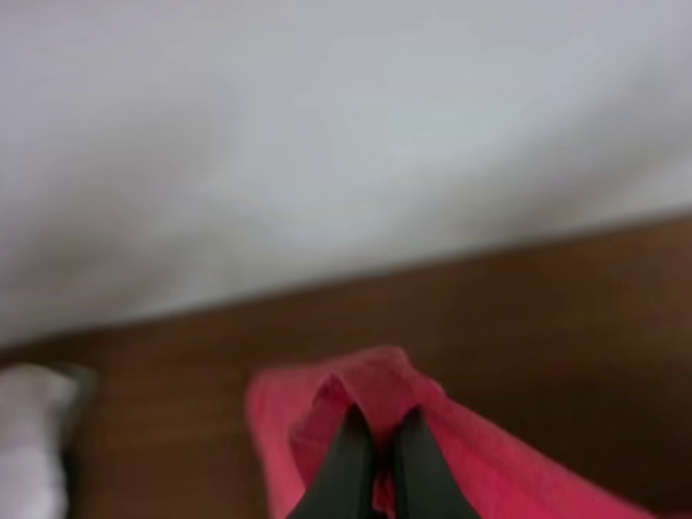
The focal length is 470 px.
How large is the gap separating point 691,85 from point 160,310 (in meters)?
0.57

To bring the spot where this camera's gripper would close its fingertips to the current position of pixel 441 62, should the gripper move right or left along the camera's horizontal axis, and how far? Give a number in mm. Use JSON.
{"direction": "right", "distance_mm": 55}

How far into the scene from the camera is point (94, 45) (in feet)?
0.93

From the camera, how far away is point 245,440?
47.0 cm

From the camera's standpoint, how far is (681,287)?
0.42m

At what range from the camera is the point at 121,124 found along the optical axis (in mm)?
333

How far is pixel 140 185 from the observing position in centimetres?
38.6

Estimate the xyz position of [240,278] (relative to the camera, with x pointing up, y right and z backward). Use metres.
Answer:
(-0.021, -0.114, -0.524)

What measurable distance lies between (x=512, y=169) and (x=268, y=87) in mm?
215

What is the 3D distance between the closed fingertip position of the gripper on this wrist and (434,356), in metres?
0.37

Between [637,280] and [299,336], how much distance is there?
0.35 metres

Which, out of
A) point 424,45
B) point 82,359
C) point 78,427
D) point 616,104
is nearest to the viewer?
point 424,45

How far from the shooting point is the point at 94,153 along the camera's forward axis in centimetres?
35.5

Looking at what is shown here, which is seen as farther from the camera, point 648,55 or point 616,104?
point 616,104

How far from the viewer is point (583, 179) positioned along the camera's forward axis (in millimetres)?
411

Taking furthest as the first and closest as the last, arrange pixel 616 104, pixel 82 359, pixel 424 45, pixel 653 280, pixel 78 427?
1. pixel 82 359
2. pixel 78 427
3. pixel 653 280
4. pixel 616 104
5. pixel 424 45

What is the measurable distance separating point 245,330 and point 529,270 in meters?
0.32

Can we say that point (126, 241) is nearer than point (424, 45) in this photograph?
No

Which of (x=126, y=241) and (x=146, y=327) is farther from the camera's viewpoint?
(x=146, y=327)

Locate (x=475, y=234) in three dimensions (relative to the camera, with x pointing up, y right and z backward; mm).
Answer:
(26, 135, -478)

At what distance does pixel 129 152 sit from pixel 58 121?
0.04 m

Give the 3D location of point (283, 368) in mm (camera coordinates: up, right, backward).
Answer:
(-114, -64, -497)

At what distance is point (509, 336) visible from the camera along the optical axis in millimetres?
443

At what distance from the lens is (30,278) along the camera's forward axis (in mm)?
494

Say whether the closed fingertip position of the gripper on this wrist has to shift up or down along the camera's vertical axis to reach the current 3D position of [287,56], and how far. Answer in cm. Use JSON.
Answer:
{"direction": "up", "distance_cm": 16.0}

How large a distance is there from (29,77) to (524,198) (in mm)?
387

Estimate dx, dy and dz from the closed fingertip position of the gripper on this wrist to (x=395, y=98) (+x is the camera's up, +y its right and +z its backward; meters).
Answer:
(0.146, 0.027, -0.230)
